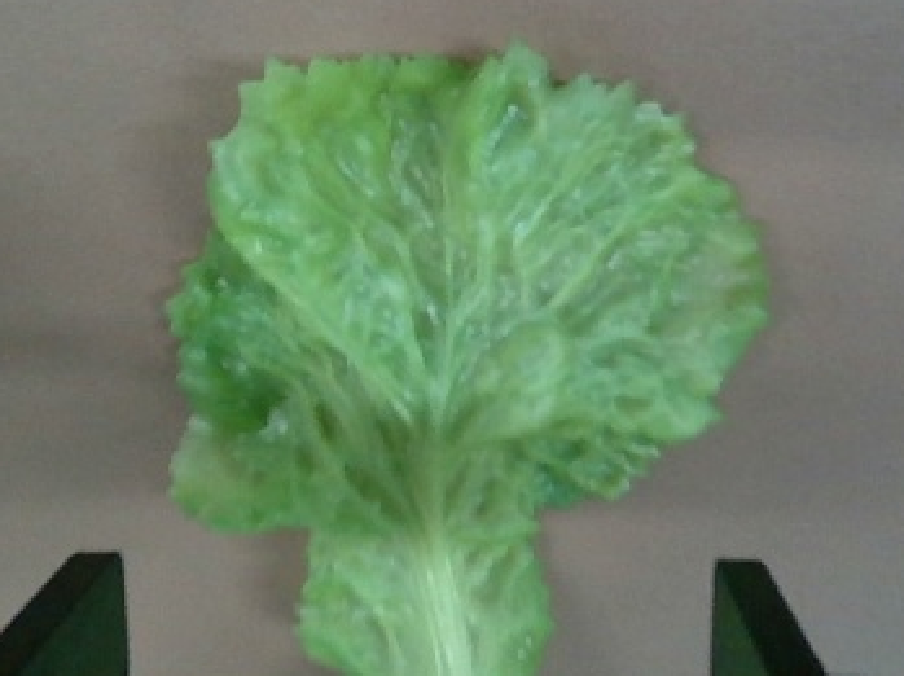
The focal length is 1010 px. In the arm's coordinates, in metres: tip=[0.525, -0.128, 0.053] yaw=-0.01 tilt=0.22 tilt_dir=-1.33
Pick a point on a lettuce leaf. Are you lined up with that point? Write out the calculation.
Lettuce leaf: at (454, 366)
Spot straight below the gripper: (426, 463)
Gap right in the image ≈ 0.006 m
Gap up in the image ≈ 0.021 m
Image right, in the arm's axes = (cos(yaw), sin(yaw)) = (cos(-0.01), sin(-0.01)) = (1.000, -0.010)
Image up, in the arm's axes = (-sin(yaw), cos(yaw)) = (0.010, 1.000)
Move = gap right · image right + gap up · image up = 0.006 · (1.000, -0.010) + 0.021 · (0.010, 1.000) = (0.006, 0.021) m
Target = tip + move = (0.525, -0.128) + (0.006, 0.021) = (0.531, -0.107) m
Distance to move = √(0.006² + 0.021²) = 0.022 m
Lined up (within 0.02 m)? 0.022 ≥ 0.02, so no
